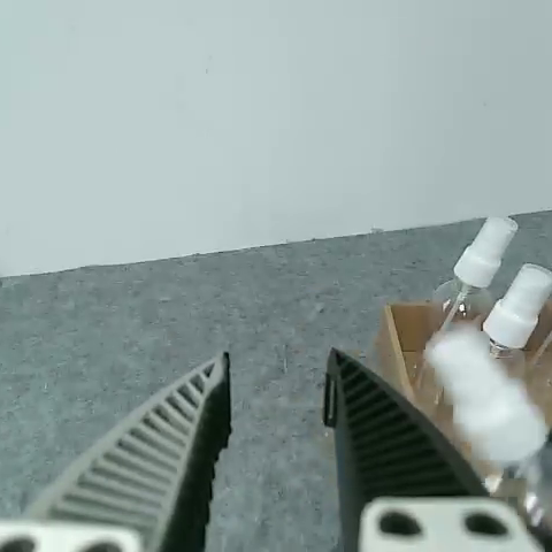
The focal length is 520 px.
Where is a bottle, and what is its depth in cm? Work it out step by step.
Pixel: (511, 322)
Endpoints: (493, 310), (536, 325)
Size in the image = √((536 - 493)² + (325 - 310)²) = 46 px
True size ≈ 2.5 cm
Depth = focal length × true size / size in the image = 520 × 2.5 / 46 = 28.3 cm
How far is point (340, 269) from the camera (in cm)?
59.4
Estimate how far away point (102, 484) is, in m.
0.08
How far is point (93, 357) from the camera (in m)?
0.48
